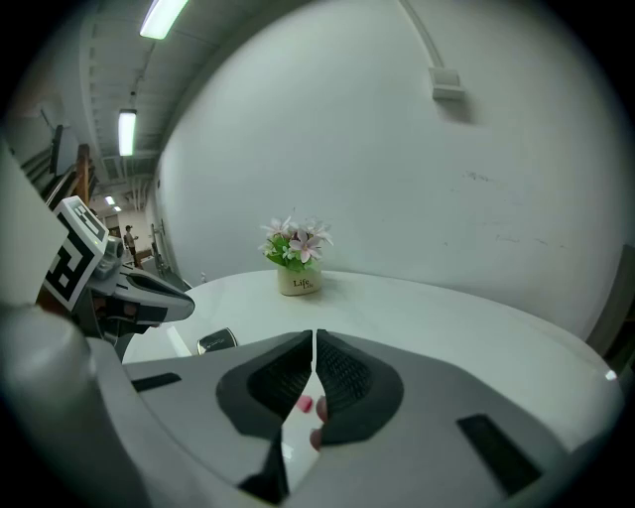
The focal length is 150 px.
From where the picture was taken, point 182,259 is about 1.68 metres away.
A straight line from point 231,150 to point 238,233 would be 0.45 metres long.
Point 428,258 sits 0.37 metres from the camera.
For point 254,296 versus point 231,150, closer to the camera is point 254,296.
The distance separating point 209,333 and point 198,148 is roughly 1.27 metres.
